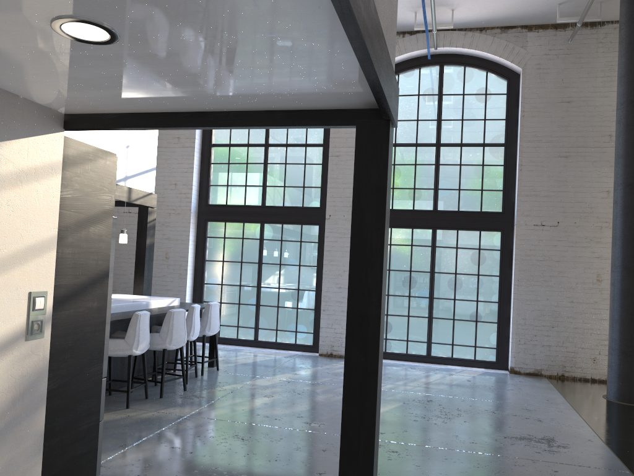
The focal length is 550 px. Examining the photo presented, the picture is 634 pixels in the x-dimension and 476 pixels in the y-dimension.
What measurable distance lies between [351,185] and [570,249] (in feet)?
11.6

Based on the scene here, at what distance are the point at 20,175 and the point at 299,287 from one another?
701cm

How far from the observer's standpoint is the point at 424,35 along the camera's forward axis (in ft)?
29.4

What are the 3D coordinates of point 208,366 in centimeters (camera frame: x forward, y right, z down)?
(771, -152, 169)

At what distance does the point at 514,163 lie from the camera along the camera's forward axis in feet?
28.9

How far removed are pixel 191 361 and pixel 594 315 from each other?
5.88 m

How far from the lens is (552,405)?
650cm

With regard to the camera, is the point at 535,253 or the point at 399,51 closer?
the point at 535,253

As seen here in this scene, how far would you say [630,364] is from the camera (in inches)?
267

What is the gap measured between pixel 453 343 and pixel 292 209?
354 centimetres

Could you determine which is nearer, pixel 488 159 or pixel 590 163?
pixel 590 163

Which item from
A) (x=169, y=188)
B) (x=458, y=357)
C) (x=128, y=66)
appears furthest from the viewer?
(x=169, y=188)

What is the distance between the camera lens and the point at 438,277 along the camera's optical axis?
9058 millimetres

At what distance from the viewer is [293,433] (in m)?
4.90

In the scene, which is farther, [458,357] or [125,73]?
[458,357]

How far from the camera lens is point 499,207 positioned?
888cm

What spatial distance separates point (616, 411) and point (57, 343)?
6045 millimetres

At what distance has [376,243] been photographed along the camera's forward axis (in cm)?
250

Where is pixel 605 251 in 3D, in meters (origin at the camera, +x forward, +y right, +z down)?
(8.18, 4.30, 0.08)

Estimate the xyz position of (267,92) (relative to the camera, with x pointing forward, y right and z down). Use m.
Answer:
(2.50, -0.23, -0.70)

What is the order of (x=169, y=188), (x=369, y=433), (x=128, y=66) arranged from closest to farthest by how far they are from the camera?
(x=128, y=66) < (x=369, y=433) < (x=169, y=188)

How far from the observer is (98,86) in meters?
2.54

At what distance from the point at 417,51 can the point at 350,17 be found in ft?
26.4
